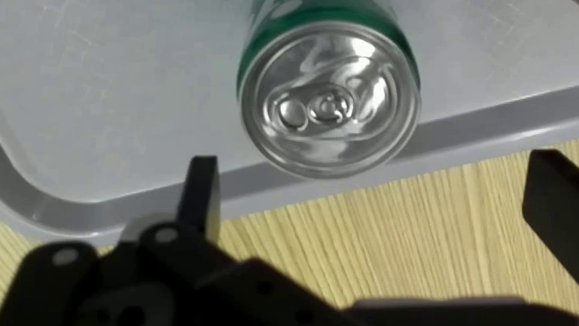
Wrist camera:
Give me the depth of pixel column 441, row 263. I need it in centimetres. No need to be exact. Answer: 35
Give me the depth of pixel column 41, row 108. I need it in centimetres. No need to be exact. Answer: 29
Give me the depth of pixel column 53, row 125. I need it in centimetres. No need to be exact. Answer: 29
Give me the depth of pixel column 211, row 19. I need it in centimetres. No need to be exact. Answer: 26
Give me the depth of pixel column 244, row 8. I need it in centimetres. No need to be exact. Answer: 26
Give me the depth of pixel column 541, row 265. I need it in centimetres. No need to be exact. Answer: 35
